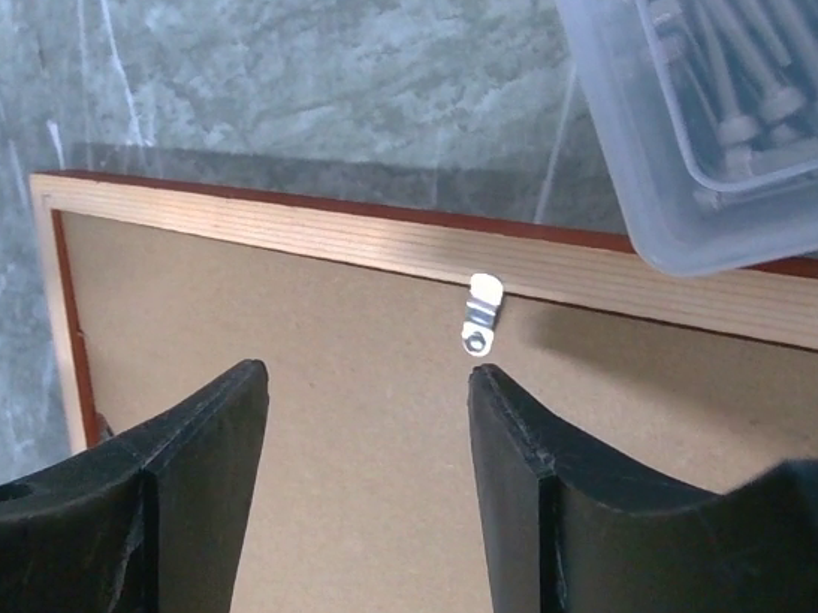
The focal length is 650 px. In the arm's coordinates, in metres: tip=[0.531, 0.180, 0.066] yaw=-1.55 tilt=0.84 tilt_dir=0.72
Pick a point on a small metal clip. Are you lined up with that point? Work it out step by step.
Small metal clip: at (485, 283)
Spot straight below the gripper: (450, 334)
Offset right in the image ≈ 0.012 m
Offset up in the image ≈ 0.017 m
Image right, in the arm's axes = (cos(yaw), sin(yaw)) = (cos(-1.55), sin(-1.55)) = (0.021, -1.000)
Image up, in the arm's axes = (-sin(yaw), cos(yaw)) = (1.000, 0.021)
Move = offset right * image right + offset up * image up = 0.012 * (0.021, -1.000) + 0.017 * (1.000, 0.021) = (0.017, -0.012) m
New position = tip + move = (0.531, 0.180) + (0.017, -0.012) = (0.548, 0.168) m
Distance to move = sqrt(0.017^2 + (-0.012)^2) = 0.021 m
Lined up (within 0.02 m)? 0.021 >= 0.02, so no
